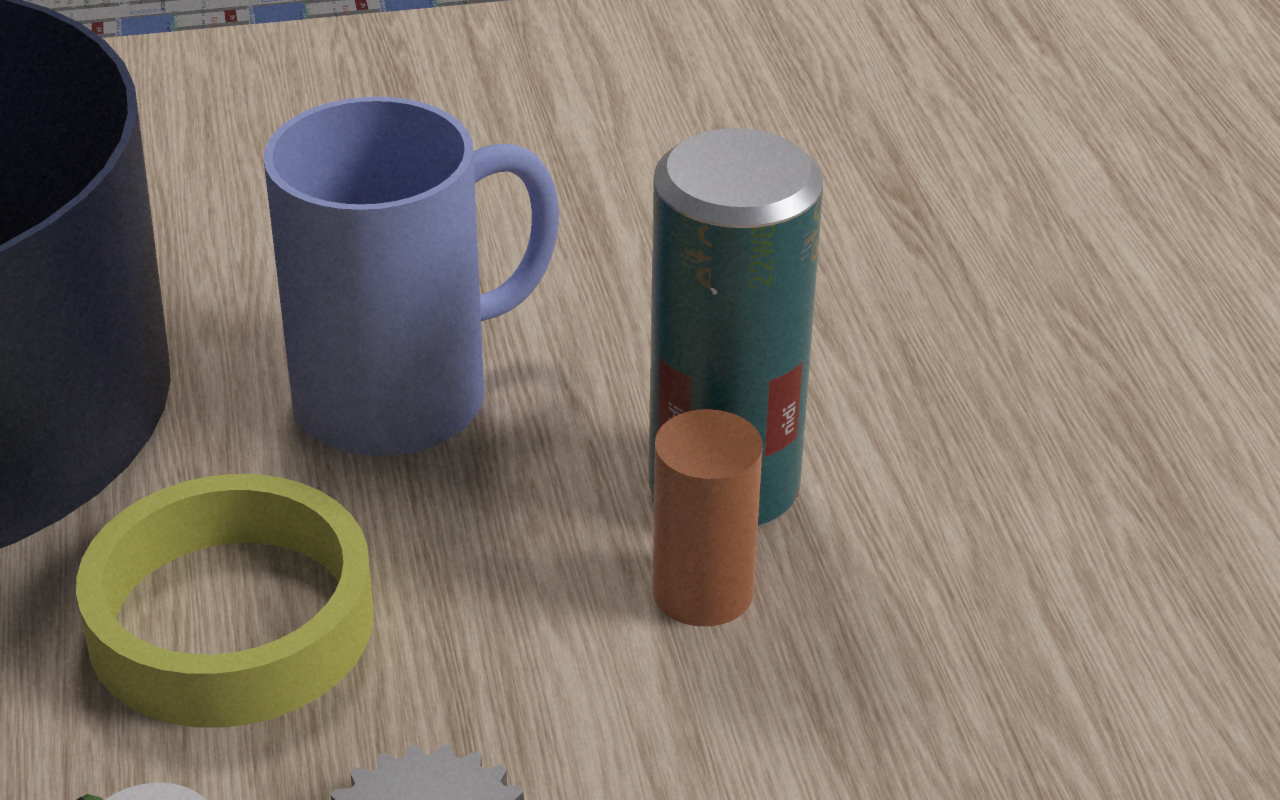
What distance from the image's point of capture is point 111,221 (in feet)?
2.336

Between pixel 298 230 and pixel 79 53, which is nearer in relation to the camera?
pixel 298 230

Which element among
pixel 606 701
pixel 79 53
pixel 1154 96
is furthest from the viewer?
pixel 1154 96

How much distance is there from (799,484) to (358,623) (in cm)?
16.3

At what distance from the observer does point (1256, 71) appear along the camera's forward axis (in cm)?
98.7

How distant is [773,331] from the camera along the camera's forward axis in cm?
68.6

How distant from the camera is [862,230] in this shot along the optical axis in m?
0.884

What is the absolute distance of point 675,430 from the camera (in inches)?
26.93

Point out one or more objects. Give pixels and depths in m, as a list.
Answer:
- cylinder (705, 516): 0.676 m

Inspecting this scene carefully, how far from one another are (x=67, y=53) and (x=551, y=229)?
0.615 ft

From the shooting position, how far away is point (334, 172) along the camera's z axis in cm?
77.0

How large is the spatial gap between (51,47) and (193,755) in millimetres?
283

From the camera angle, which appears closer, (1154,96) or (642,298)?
(642,298)

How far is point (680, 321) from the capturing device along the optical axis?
2.257 ft

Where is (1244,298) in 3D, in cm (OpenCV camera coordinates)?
(23.7, -4.0, 85.0)

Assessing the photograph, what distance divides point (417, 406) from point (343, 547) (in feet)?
0.259

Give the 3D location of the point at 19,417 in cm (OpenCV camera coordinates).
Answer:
(-20.3, 0.6, 70.7)

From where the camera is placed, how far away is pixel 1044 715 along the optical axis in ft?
2.223
